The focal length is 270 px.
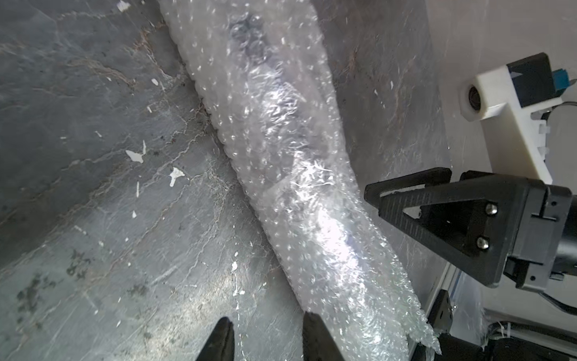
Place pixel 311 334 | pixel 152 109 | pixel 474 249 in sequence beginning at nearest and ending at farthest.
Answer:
pixel 311 334 → pixel 152 109 → pixel 474 249

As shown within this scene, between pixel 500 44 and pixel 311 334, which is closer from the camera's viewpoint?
pixel 311 334

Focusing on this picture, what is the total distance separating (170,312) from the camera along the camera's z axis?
149 mm

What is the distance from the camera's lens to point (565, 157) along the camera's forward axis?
49.3cm

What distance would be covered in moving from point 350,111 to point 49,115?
0.833 ft

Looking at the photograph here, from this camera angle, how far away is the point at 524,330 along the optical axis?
0.688 m

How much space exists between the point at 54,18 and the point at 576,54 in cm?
62.5

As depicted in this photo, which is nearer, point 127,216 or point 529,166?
point 127,216

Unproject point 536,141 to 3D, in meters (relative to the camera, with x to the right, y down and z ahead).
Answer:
(0.163, -0.024, 0.190)

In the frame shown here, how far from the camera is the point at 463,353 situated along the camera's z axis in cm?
38.5

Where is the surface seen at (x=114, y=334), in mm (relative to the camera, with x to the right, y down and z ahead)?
(-90, 74, 128)

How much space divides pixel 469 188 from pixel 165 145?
0.189 m

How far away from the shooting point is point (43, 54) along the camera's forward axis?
11.2cm

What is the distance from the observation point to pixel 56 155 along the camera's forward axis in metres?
0.114

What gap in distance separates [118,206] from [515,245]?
22.7 cm

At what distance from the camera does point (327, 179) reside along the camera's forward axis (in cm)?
15.8

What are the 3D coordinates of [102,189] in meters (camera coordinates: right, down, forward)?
(-0.094, 0.005, 0.127)

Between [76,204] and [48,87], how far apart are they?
0.051 m

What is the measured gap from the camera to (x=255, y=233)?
19.6 centimetres

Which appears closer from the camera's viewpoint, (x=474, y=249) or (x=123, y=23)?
(x=123, y=23)

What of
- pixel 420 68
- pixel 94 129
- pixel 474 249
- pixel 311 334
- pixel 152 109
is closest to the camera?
pixel 311 334

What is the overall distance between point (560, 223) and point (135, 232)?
0.807 feet

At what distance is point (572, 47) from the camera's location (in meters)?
0.429
